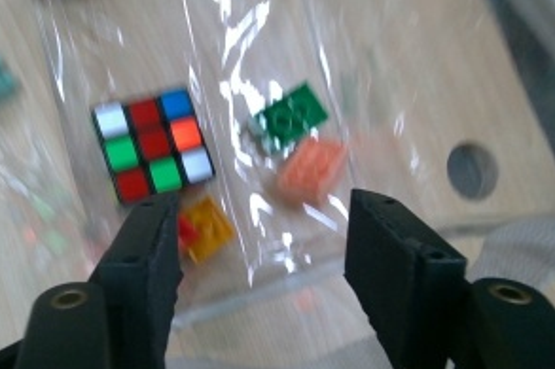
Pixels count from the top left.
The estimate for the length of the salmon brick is 5.5 centimeters.
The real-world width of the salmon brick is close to 3.7 centimeters.
